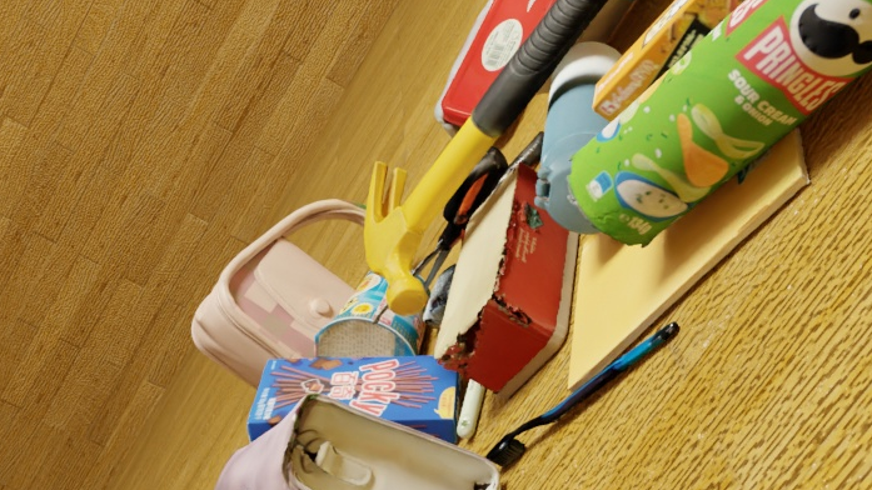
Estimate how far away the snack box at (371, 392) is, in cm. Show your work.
Edges: (254, 396), (458, 399)
Real size across the line of sight ≈ 15.8 cm
Size in the image = √((458 - 254)² + (399 - 396)²) = 204 px
Focal length ≈ 1150 px
Depth = focal length × real size / size in the image = 1150 × 15.8 / 204 = 89.1 cm
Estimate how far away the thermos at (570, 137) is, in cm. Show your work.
Edges: (587, 42), (564, 228)
Real size across the line of sight ≈ 13.4 cm
Size in the image = √((587 - 564)² + (228 - 42)²) = 187 px
Depth = focal length × real size / size in the image = 1150 × 13.4 / 187 = 82.4 cm
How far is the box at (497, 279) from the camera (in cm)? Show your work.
Edges: (535, 171), (480, 384)
Real size across the line of sight ≈ 16.1 cm
Size in the image = √((535 - 480)² + (384 - 171)²) = 220 px
Depth = focal length × real size / size in the image = 1150 × 16.1 / 220 = 84.2 cm
